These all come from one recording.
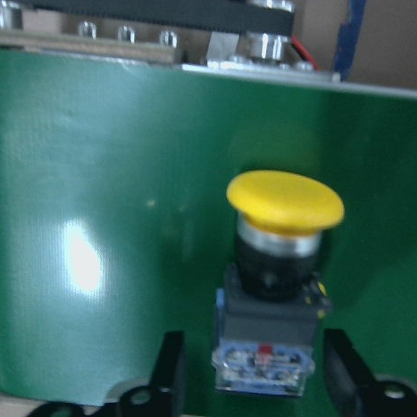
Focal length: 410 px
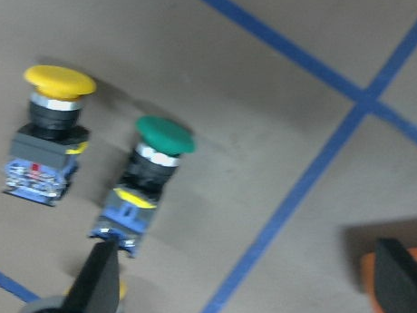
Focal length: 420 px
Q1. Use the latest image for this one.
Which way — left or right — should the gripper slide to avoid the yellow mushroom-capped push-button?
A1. Right.

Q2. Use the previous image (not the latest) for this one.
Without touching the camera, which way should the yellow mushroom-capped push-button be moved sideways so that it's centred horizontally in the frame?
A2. Left.

